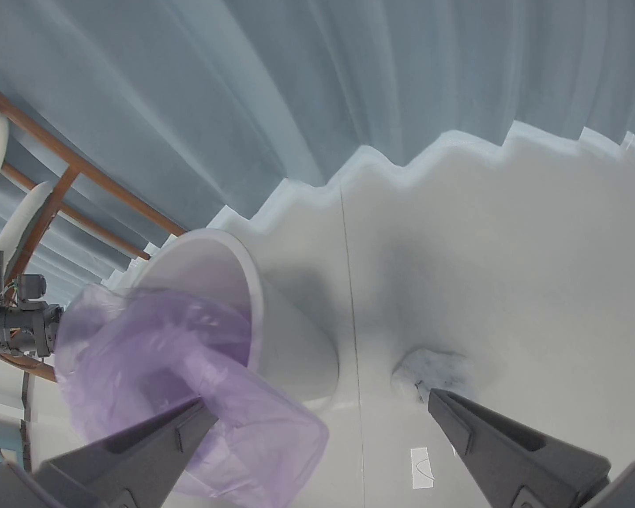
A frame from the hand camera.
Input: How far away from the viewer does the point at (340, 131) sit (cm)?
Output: 43.6
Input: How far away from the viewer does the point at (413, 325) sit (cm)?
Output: 30.1
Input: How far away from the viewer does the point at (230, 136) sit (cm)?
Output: 41.0
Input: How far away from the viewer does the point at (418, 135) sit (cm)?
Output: 40.0
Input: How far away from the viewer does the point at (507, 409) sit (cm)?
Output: 18.4
